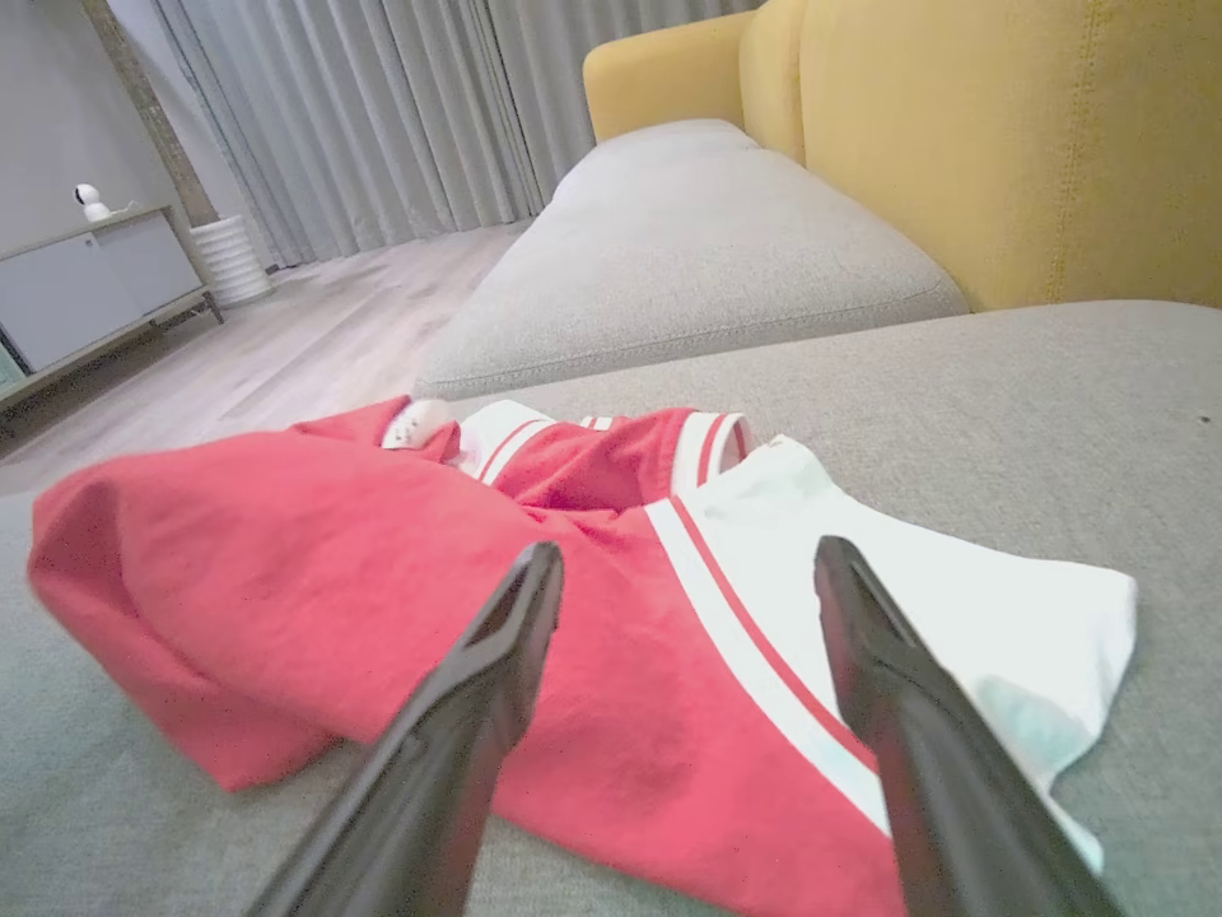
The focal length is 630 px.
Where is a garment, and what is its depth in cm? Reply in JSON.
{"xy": [267, 568], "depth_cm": 18.5}
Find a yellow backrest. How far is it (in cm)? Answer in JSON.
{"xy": [1116, 148], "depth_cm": 45.0}
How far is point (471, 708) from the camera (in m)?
0.076
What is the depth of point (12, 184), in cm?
208.4
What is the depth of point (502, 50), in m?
2.956
